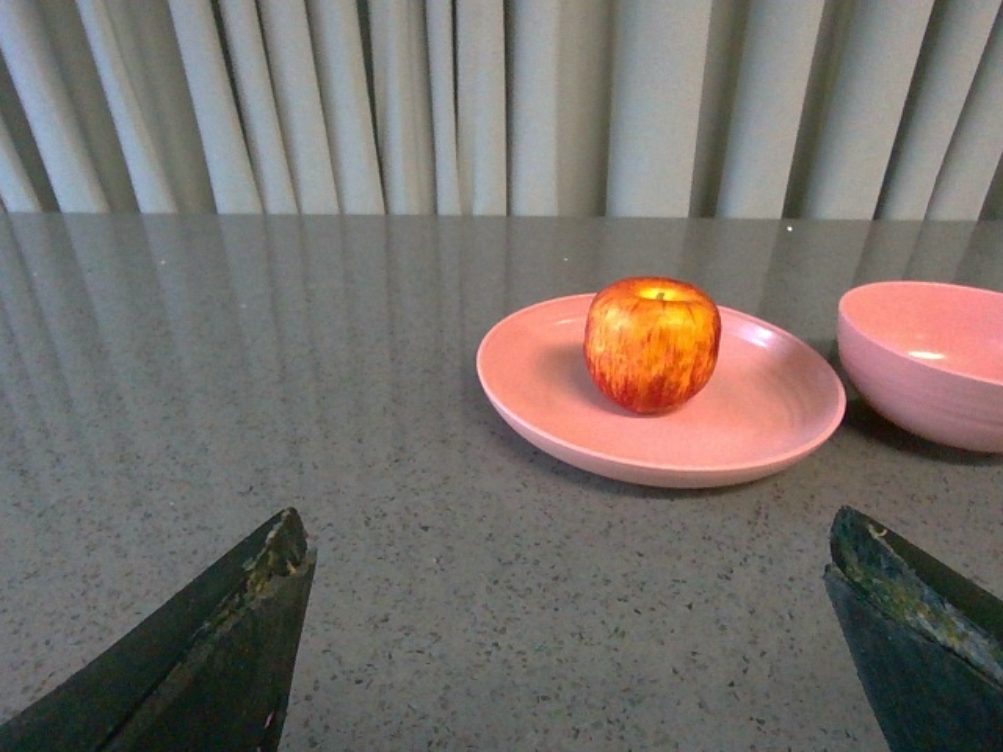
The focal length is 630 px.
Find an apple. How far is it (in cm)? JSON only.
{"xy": [652, 328], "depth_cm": 30.2}
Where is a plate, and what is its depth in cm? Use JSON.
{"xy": [771, 403], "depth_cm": 34.8}
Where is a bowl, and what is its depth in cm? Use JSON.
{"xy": [931, 398], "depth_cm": 28.7}
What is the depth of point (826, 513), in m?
0.28
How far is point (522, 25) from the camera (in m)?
0.61
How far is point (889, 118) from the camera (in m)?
0.65
